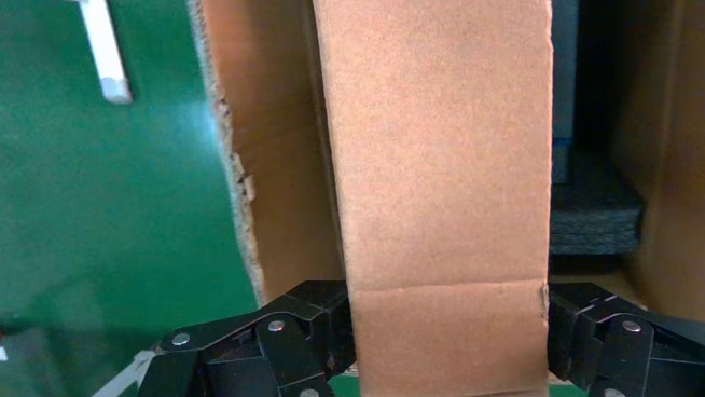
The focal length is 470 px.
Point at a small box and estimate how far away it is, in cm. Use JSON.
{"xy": [445, 175], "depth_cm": 12.0}
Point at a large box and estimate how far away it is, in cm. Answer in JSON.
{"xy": [704, 144], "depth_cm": 30.8}
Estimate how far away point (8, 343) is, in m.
1.909
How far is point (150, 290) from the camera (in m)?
1.637
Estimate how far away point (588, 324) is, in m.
0.121
